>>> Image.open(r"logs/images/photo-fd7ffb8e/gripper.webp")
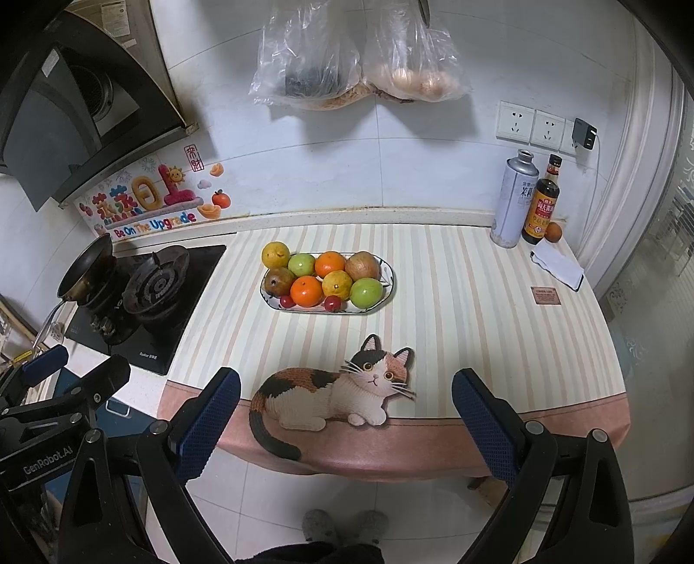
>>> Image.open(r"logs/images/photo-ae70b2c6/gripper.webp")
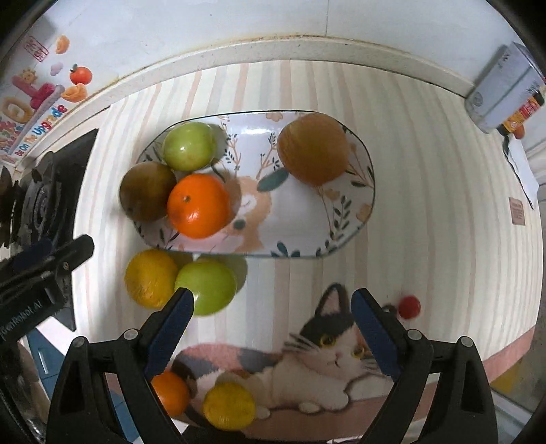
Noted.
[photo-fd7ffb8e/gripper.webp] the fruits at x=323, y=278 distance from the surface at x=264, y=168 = 33.2 cm.
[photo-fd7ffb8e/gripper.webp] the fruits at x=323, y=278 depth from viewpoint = 51.3 cm.
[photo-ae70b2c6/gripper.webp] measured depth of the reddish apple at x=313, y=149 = 16.0 cm.
